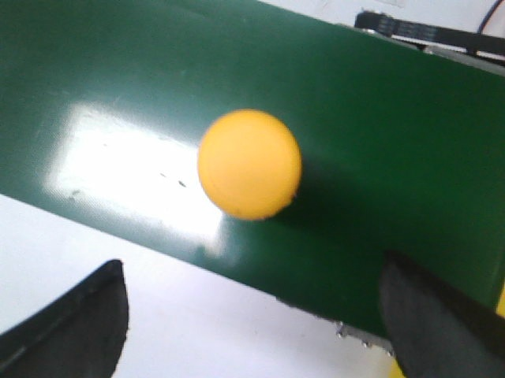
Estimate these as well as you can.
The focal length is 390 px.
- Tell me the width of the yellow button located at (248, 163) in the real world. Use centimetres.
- approx. 3.3 centimetres
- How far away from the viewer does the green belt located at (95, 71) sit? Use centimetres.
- approx. 21.8 centimetres
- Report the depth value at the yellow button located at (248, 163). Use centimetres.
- approx. 12.1 centimetres
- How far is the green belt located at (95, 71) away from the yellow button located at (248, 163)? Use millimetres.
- approx. 140 millimetres
